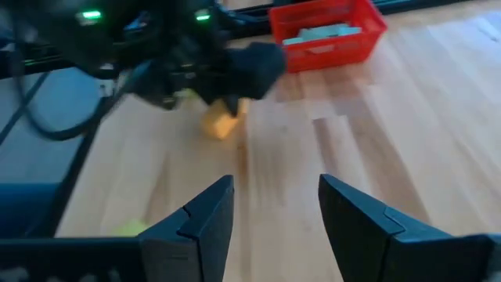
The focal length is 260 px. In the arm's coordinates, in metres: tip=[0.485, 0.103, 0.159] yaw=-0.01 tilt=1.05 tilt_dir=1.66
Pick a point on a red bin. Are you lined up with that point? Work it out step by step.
Red bin: pixel (341, 50)
Where the gripper would land if lowered vertically: (295, 272)
Gap right in the image ≈ 0.094 m
Gap up in the image ≈ 0.283 m
Image right, in the arm's axes = (cos(yaw), sin(yaw)) = (cos(-0.01), sin(-0.01)) = (1.000, -0.010)
Image up, in the arm's axes = (-sin(yaw), cos(yaw)) = (0.010, 1.000)
Move = gap right * image right + gap up * image up = 0.094 * (1.000, -0.010) + 0.283 * (0.010, 1.000) = (0.097, 0.282) m
Goal = tip + move = (0.485, 0.103) + (0.097, 0.282) = (0.582, 0.385) m
Distance to move = sqrt(0.097^2 + 0.282^2) = 0.298 m
Lined up (within 0.02 m)? 0.298 >= 0.02, so no
